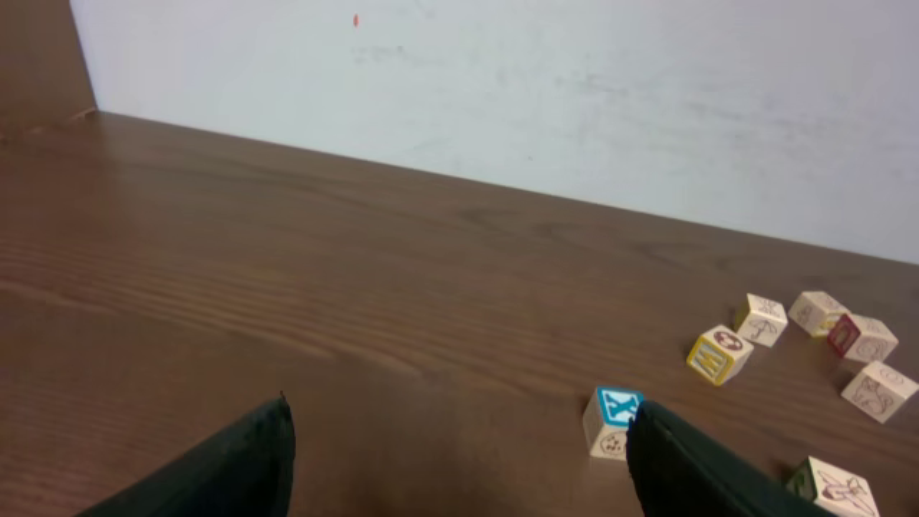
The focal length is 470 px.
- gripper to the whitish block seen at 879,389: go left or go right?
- Right
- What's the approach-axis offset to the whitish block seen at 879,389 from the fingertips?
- About 19.5 centimetres
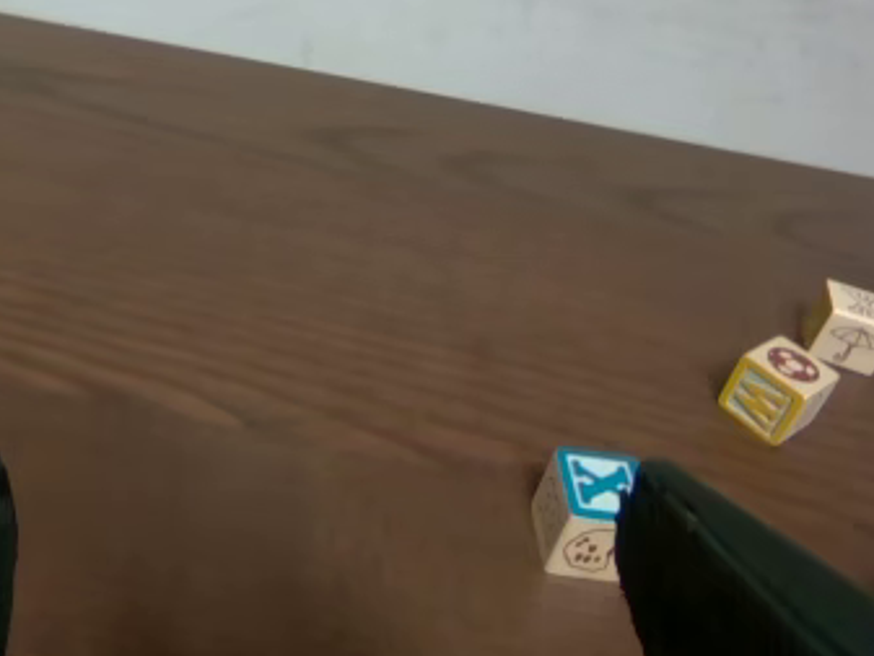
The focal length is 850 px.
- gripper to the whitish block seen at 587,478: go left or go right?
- Right
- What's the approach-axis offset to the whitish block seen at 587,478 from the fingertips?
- About 14.3 centimetres
